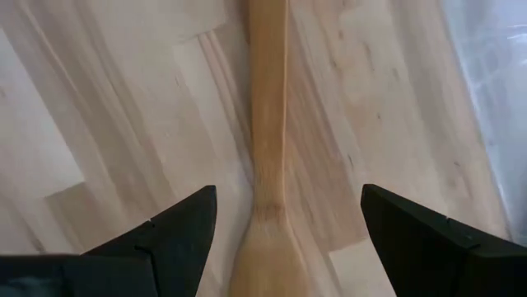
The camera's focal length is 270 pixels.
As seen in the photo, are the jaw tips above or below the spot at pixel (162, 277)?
Above.
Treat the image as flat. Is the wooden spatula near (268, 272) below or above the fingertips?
Below.
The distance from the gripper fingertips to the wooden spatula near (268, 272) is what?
Around 0.10 metres.
